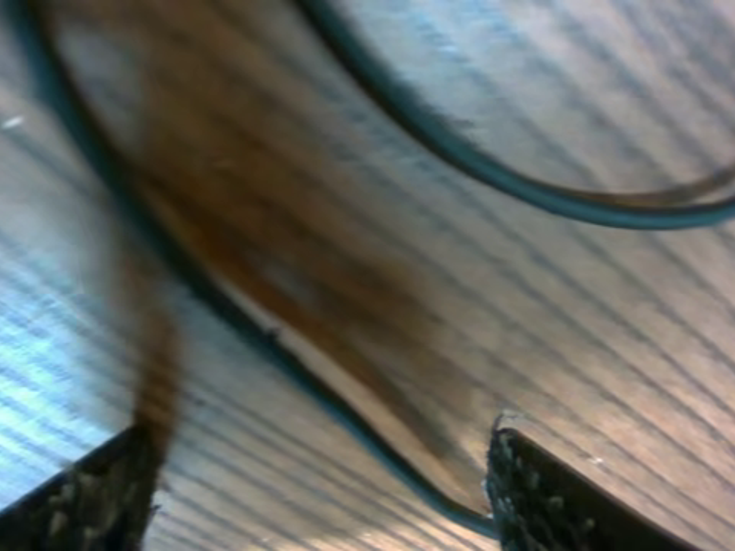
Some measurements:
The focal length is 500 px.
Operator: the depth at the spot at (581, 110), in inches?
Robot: Roughly 3.3 in.
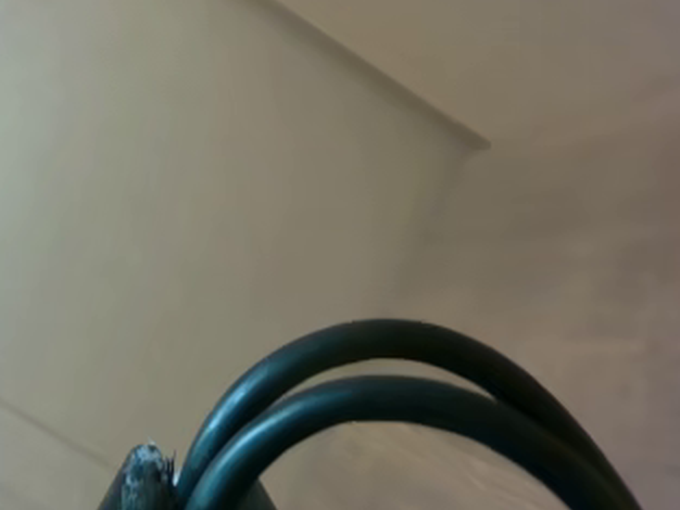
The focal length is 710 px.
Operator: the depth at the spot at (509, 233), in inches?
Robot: Roughly 32.3 in.
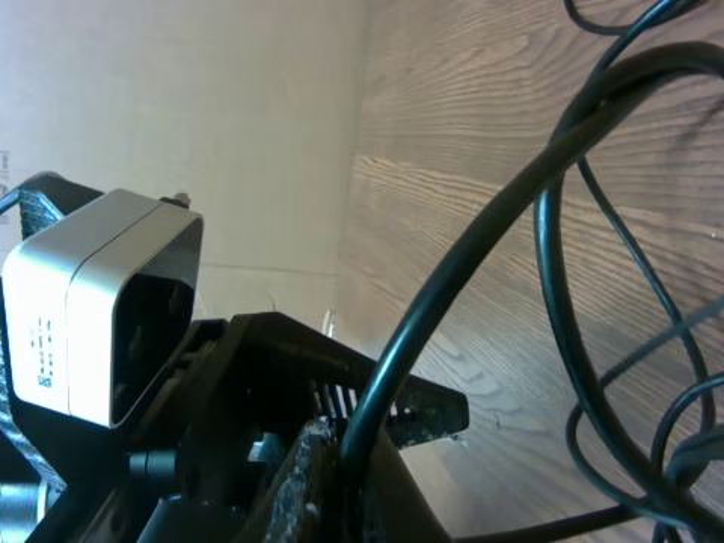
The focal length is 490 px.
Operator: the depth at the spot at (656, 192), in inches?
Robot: Roughly 10.9 in.
